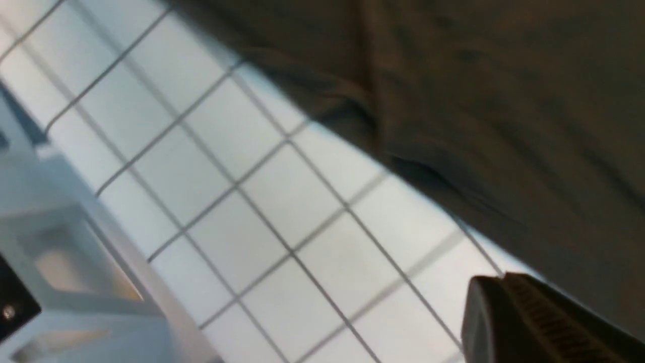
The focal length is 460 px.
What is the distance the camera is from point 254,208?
0.259 metres

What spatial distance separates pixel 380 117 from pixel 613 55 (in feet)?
0.397

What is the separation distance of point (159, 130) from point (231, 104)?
45 millimetres

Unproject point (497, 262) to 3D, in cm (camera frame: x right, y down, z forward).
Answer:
(8.8, 3.9, 24.4)

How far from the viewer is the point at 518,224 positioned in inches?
9.46

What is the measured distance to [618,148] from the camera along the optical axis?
23.4 centimetres

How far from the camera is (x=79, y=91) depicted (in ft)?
0.886

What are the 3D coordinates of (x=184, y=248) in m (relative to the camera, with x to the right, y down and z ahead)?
(-0.085, 0.034, 0.264)

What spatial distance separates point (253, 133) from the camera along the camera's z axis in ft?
0.848

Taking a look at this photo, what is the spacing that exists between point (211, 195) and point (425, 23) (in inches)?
5.94

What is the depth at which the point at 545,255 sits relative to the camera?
240mm

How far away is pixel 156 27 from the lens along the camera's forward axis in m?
0.263

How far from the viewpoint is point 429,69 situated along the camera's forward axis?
0.244 m

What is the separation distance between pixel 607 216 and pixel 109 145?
0.276 meters

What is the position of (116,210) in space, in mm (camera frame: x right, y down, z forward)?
(-126, 12, 269)

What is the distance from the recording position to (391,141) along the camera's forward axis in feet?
0.808

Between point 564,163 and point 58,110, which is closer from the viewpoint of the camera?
point 564,163

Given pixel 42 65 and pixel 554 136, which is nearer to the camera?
pixel 554 136

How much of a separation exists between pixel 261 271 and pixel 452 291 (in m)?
0.106

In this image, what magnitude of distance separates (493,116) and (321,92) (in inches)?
3.62

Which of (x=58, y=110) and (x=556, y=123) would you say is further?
(x=58, y=110)
